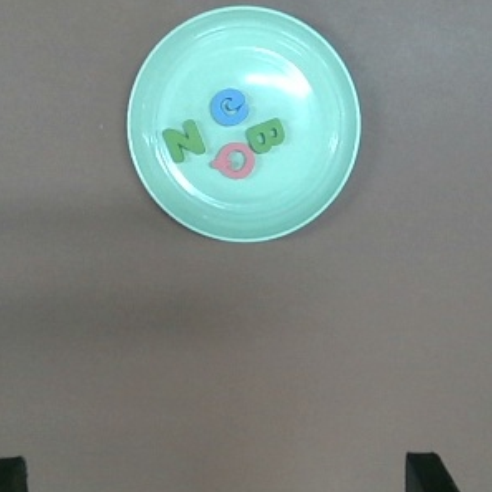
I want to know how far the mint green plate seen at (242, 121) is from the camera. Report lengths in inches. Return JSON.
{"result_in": 22.1}

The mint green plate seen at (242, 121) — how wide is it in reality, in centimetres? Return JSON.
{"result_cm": 19.7}

